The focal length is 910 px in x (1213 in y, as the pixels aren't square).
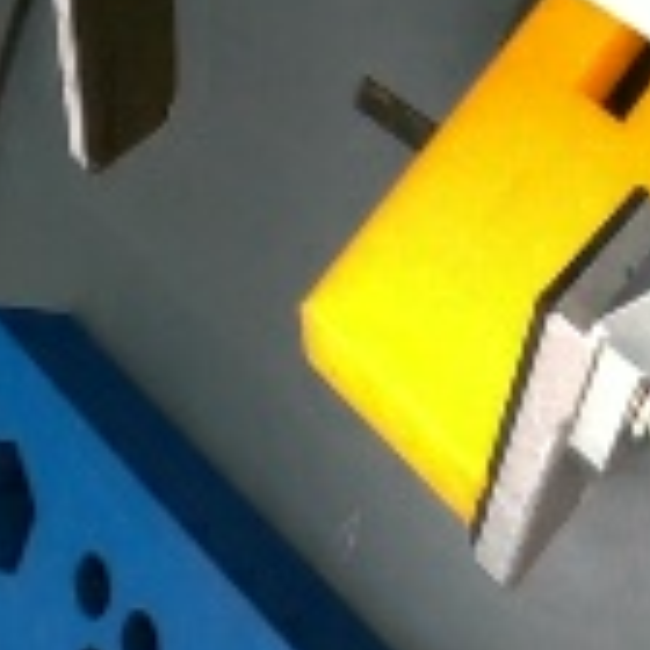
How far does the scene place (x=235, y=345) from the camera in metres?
0.356

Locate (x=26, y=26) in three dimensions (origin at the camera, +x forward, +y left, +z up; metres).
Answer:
(0.417, 0.136, 0.102)

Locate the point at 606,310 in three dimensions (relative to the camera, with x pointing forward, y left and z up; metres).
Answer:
(0.110, -0.032, 0.001)

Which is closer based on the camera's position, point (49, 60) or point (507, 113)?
point (507, 113)

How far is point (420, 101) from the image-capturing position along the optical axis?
0.323m

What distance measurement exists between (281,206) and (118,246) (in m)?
0.080

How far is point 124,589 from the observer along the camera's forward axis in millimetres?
314

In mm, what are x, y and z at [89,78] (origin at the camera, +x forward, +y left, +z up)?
(151, 39, 30)

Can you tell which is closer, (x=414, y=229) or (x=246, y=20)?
(x=414, y=229)

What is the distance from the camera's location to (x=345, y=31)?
1.111ft

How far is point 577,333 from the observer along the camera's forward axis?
0.107 metres

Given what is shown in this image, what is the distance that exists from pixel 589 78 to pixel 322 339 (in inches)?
3.25

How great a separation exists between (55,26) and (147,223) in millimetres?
88

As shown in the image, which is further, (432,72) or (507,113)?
(432,72)

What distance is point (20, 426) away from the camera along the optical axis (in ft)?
1.122

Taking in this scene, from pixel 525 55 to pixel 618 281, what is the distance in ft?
0.436

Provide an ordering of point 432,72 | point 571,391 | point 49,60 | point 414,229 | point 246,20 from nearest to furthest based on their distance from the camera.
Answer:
point 571,391 → point 414,229 → point 432,72 → point 246,20 → point 49,60

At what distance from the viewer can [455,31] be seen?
12.56 inches

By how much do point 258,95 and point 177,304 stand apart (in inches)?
2.74

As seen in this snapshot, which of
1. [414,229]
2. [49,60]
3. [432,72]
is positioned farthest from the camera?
[49,60]

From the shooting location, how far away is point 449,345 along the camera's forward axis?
204 mm

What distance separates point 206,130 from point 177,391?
0.258 feet

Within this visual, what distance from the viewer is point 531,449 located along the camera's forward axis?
11.9 centimetres
